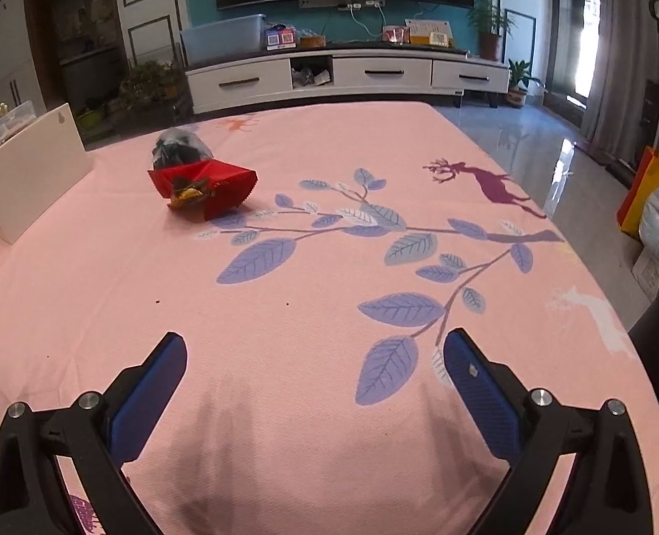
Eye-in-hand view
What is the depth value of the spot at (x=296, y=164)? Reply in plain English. The distance between the lens and the spot at (x=296, y=164) is 303 millimeters.
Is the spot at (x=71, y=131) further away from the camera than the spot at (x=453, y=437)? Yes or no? yes
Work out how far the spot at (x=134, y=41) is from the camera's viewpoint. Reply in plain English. The photo places the spot at (x=134, y=41) at a depth of 1373 millimeters.
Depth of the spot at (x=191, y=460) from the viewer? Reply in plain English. Relative to the camera, the spot at (x=191, y=460) sits at a depth of 116 millimeters.
